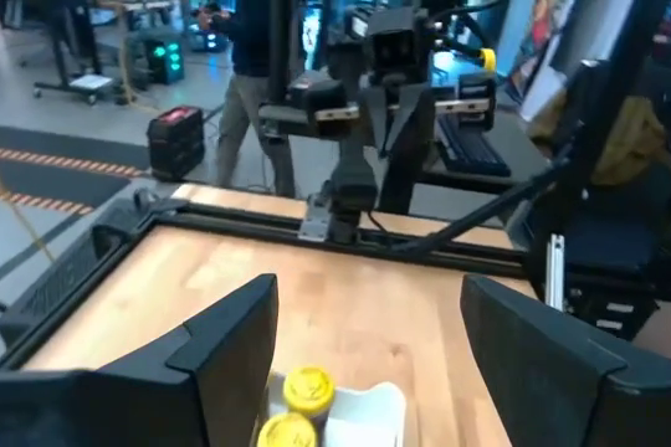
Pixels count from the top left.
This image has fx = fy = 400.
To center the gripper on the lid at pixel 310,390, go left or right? left
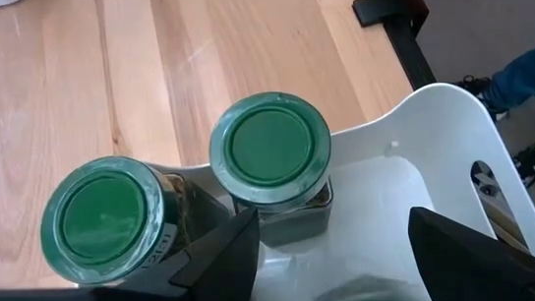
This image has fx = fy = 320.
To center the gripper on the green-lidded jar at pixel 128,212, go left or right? left
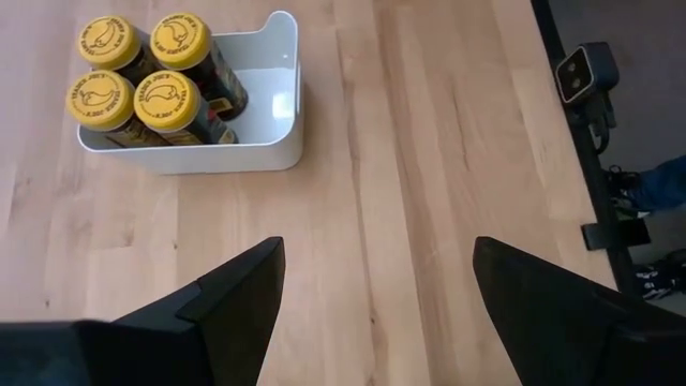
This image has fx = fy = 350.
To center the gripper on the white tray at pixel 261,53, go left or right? left
